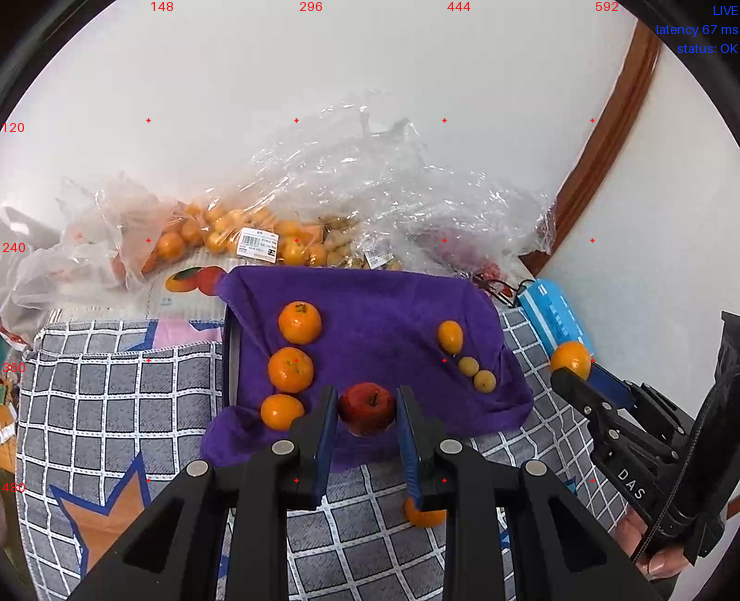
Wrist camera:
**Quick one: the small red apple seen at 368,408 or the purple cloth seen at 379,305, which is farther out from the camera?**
the purple cloth

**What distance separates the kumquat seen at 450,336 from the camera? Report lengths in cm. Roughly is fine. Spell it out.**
thirty-three centimetres

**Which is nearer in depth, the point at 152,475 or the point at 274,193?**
the point at 152,475

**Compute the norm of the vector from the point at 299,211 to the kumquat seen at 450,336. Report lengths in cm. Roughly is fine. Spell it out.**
twenty-four centimetres

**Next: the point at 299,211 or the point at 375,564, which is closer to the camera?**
the point at 375,564

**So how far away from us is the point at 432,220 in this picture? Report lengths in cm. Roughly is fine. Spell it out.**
thirty-four centimetres

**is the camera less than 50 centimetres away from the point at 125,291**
yes

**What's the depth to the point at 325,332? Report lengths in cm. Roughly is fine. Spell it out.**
thirty-one centimetres

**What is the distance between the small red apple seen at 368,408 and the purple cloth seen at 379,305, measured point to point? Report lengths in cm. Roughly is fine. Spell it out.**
twenty-five centimetres

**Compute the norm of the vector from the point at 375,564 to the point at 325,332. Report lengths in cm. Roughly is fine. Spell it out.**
twenty-four centimetres

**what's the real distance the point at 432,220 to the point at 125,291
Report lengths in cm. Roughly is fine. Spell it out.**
forty centimetres

